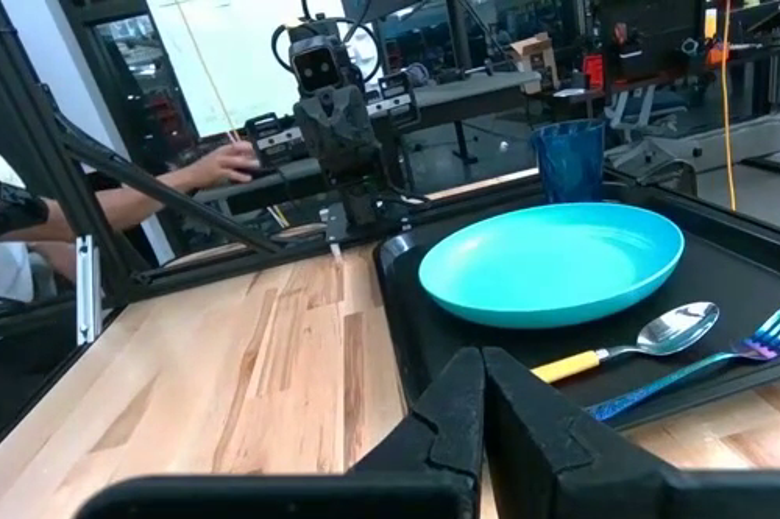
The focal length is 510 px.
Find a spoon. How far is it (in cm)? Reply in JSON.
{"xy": [682, 326], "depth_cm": 36.7}
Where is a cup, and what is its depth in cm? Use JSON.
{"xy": [568, 142], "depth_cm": 60.4}
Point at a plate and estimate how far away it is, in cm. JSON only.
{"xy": [549, 265], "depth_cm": 54.0}
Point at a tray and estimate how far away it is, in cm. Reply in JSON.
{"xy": [748, 265], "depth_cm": 46.2}
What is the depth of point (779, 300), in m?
0.405
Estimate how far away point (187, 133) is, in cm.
300.7
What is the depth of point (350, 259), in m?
0.695
